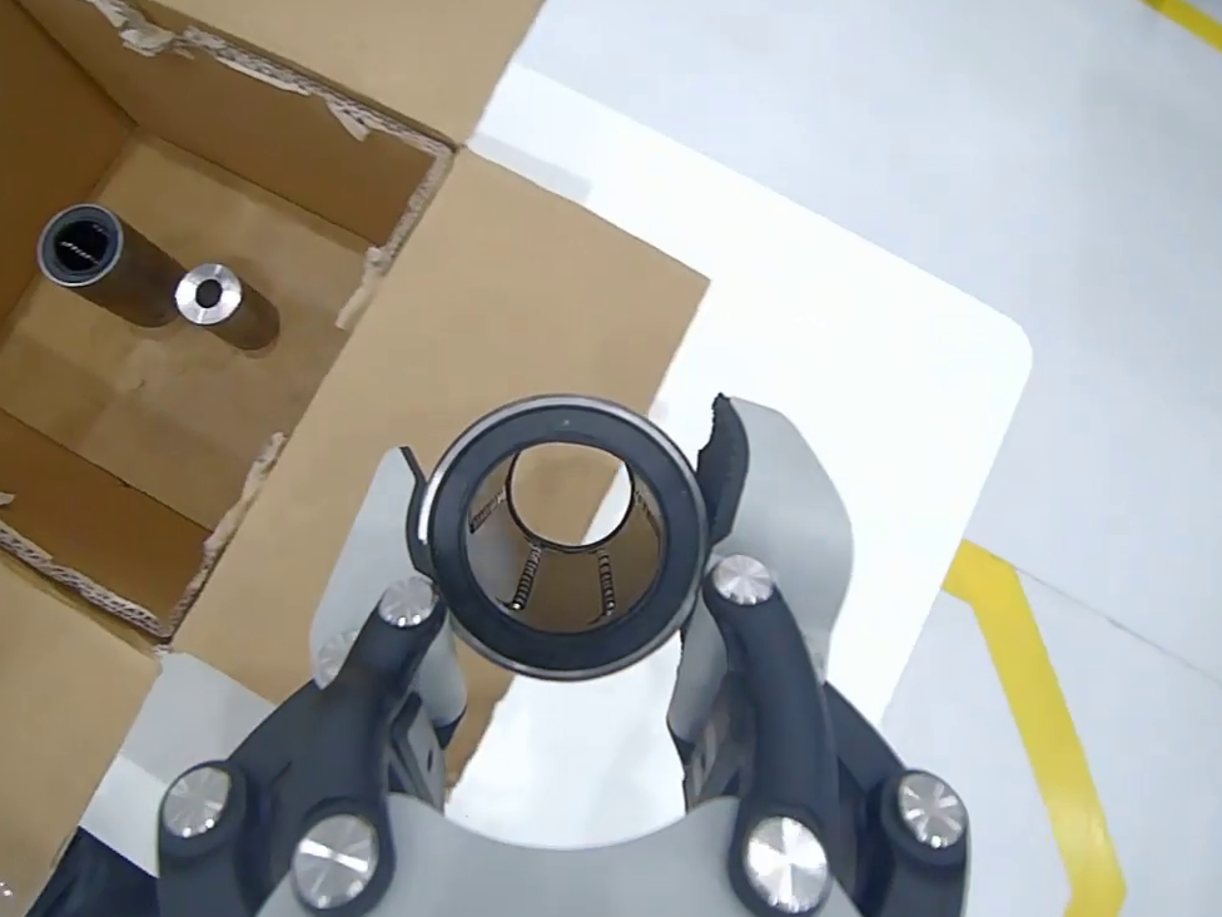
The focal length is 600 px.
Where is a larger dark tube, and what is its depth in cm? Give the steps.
Location: (88, 252)
Endpoints: (94, 302), (132, 228)
Size in pixels = √((132 - 94)² + (302 - 228)²) = 83 px
Actual size ≈ 4.8 cm
Depth = focal length · actual size / size in pixels = 600 · 4.8 / 83 = 34.7 cm
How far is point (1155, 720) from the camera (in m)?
0.934
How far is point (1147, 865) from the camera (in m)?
0.890
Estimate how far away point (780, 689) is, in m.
0.074
